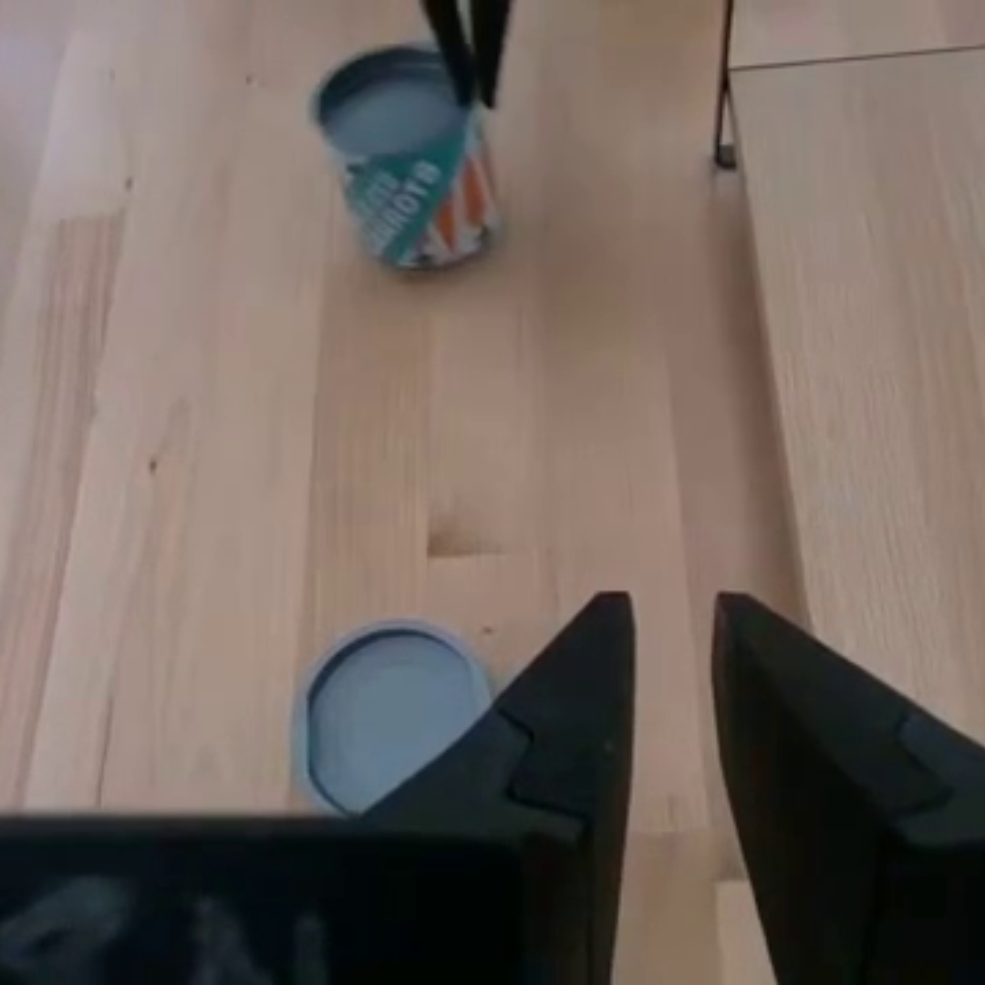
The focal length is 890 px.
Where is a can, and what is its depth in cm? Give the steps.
Location: (406, 138)
Edges: (342, 183), (483, 130)
Apparent span = sqrt((483 - 342)^2 + (183 - 130)^2) = 151 px
Actual span ≈ 5.5 cm
Distance from the camera = focal length * actual span / apparent span = 890 * 5.5 / 151 = 32.4 cm
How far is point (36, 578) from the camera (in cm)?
32.9
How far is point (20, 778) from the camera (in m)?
0.30
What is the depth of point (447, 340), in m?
0.35
